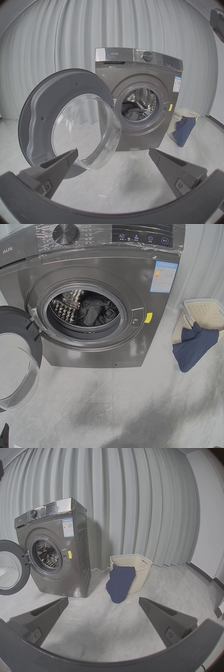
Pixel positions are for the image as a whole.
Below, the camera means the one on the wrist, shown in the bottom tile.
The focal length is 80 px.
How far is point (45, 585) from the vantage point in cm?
56.5

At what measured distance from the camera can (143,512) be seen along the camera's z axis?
89.9 centimetres

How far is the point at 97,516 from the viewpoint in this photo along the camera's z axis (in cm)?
84.6

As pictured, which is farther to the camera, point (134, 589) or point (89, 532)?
point (89, 532)

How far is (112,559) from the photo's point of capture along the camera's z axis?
2.612 feet

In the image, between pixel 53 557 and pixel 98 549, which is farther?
pixel 98 549

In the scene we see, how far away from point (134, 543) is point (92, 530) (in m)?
0.614

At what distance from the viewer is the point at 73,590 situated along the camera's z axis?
23.91 inches

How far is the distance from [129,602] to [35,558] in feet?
3.163

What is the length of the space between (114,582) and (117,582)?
0.024 m

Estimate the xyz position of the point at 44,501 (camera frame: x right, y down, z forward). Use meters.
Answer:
(-0.856, -0.783, 0.579)

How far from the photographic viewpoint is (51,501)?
0.625m

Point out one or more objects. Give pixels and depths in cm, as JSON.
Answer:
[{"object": "pleated grey curtain", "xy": [136, 506], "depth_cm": 81.8}]

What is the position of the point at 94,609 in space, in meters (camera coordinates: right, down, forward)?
(-0.143, 0.443, 0.584)

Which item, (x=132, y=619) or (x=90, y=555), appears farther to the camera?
(x=90, y=555)

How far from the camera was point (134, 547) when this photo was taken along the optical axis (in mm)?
1114

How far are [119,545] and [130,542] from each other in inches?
6.51

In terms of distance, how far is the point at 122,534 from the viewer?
3.208ft
